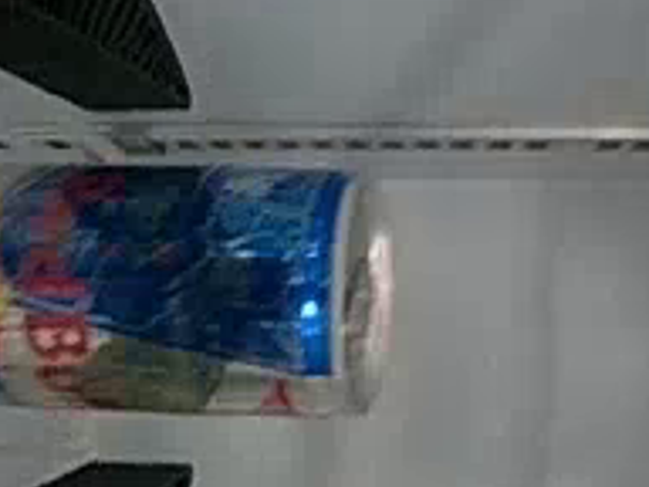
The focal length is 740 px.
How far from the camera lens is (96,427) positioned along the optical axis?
0.320 metres

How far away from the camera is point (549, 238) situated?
0.295 m

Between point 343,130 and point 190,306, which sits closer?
point 190,306

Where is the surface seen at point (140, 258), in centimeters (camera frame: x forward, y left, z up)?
(14.3, 3.3, -0.3)

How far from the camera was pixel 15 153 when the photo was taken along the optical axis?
0.966 feet

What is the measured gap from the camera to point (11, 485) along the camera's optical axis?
0.284 metres

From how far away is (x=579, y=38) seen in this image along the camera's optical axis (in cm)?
21.6

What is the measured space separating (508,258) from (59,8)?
201 mm

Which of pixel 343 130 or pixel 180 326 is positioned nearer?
pixel 180 326

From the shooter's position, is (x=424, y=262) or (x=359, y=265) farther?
(x=424, y=262)

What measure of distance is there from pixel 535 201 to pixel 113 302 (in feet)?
0.668

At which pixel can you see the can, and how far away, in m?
[174,285], 0.141 m

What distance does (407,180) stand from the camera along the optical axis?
31.5cm

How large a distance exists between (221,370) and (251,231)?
0.027 meters

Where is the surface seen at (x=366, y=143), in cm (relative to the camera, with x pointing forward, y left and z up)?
(29.8, -1.8, 4.0)

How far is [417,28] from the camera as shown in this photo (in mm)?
222

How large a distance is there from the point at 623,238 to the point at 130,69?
0.671 feet

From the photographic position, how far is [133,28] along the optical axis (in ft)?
0.548
